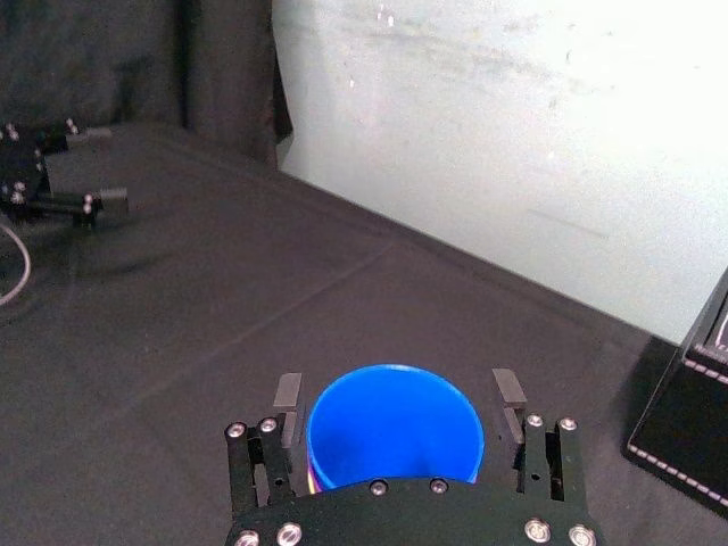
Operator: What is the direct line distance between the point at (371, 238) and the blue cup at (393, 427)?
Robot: My estimate is 314 millimetres.
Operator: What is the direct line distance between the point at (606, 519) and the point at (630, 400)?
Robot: My estimate is 104 millimetres.
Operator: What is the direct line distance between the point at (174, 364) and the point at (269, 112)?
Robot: My estimate is 655 millimetres.
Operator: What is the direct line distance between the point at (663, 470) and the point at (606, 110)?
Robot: My estimate is 469 millimetres.
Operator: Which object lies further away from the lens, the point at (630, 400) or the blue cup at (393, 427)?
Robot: The point at (630, 400) is the more distant one.
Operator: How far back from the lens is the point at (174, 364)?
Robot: 322 millimetres from the camera.
